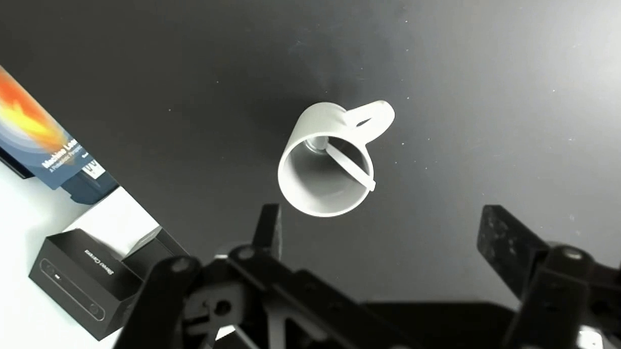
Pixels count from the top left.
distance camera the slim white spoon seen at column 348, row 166 Roughly 0.350m.
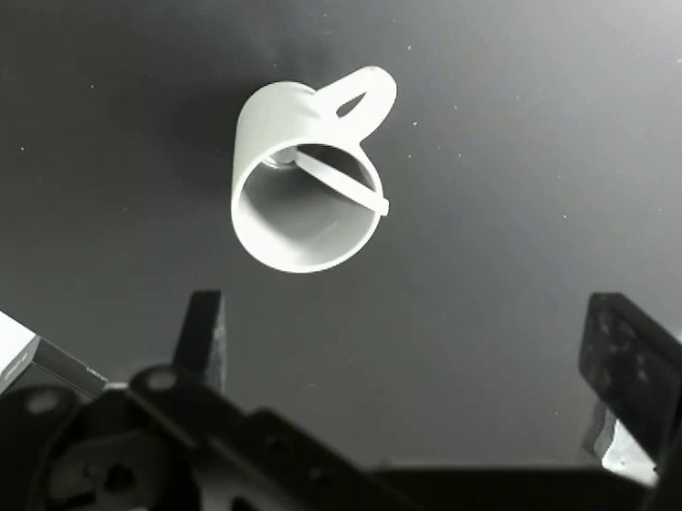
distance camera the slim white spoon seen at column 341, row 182 Roughly 0.391m.
